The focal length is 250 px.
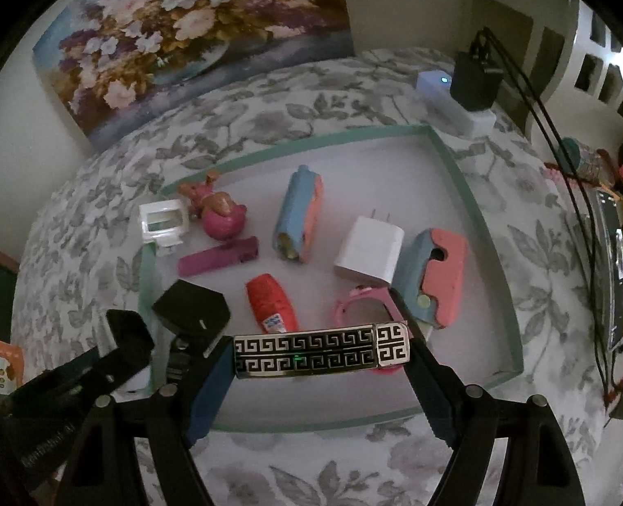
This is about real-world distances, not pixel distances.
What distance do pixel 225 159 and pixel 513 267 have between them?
31.3 centimetres

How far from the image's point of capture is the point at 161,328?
0.659 feet

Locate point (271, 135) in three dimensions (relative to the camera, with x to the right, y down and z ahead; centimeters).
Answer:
(-4.7, -13.9, 27.0)

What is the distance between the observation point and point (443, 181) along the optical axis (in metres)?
0.204

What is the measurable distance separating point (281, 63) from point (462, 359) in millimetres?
476

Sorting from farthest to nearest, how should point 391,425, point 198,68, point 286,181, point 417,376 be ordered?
point 198,68 > point 286,181 > point 391,425 > point 417,376

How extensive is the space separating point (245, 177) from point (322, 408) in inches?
8.63

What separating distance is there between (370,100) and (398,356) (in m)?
0.296

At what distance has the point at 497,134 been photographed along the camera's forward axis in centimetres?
22.5

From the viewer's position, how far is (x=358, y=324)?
6.77 inches

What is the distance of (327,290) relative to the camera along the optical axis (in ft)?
0.612

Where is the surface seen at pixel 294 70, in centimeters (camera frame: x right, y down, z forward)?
(-3.1, -30.4, 33.7)

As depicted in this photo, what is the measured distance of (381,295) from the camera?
0.148 m

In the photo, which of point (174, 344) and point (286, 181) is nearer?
point (174, 344)

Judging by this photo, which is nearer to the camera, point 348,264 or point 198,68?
point 348,264

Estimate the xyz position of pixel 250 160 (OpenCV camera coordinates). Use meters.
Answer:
(-0.059, -0.090, 0.228)

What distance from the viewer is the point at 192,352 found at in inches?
6.58

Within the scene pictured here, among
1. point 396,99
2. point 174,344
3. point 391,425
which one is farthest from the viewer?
point 396,99

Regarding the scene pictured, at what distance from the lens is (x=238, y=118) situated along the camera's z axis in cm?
30.0

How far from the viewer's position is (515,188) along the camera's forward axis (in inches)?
7.64

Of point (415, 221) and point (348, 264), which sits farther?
point (415, 221)

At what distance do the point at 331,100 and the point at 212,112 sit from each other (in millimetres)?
184

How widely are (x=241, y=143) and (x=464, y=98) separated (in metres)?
0.264
